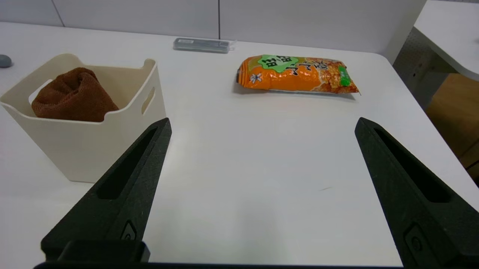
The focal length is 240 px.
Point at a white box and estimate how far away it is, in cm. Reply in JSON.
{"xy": [84, 145], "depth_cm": 23.5}
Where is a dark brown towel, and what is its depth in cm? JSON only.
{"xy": [73, 99], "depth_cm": 22.2}
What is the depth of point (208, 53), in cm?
53.8
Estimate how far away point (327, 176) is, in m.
0.32
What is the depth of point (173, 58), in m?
0.52
